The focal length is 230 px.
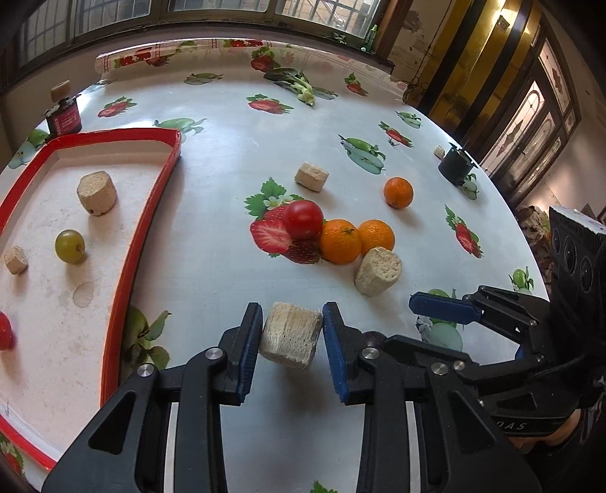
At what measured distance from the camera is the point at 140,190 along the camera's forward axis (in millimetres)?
175

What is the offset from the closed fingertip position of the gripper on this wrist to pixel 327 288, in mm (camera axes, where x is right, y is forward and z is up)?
(28, 41, 5)

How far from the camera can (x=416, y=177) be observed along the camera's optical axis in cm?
31.7

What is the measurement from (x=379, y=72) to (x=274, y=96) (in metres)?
0.411

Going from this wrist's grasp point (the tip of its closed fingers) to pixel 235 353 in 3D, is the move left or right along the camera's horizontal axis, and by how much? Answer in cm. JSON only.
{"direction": "left", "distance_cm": 2.1}

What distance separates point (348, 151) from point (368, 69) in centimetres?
45.9

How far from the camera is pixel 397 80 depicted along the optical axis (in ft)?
1.771

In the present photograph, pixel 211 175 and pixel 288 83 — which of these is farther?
pixel 288 83

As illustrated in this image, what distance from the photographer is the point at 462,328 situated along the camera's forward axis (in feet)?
0.593

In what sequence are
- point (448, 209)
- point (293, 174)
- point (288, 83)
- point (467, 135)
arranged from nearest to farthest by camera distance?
1. point (293, 174)
2. point (448, 209)
3. point (288, 83)
4. point (467, 135)

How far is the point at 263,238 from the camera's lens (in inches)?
7.16

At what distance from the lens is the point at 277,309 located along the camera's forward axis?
4.60 inches

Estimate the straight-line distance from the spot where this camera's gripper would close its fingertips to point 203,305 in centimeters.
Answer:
5.7

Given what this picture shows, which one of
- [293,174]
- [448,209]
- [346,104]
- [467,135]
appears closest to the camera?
[293,174]

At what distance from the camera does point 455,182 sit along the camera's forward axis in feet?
1.163

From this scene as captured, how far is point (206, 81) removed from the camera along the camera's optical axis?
360 mm

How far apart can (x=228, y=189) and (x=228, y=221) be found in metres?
0.038

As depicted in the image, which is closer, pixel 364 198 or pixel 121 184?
pixel 121 184

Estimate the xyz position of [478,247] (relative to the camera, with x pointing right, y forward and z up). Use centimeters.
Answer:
(28.2, 26.8, 0.3)

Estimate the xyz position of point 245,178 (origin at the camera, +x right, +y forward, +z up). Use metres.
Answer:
(-0.043, 0.216, 0.068)

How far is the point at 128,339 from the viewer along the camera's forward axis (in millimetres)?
113

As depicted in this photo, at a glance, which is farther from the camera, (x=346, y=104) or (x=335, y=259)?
(x=346, y=104)

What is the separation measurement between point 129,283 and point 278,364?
106 mm

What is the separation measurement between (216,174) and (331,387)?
20.5 cm

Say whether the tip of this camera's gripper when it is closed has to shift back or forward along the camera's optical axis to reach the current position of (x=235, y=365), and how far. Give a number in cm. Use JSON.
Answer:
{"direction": "back", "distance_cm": 5.6}

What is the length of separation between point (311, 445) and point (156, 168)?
26.2 cm

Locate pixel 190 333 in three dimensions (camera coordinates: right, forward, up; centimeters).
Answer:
(-6.2, 12.9, -5.2)
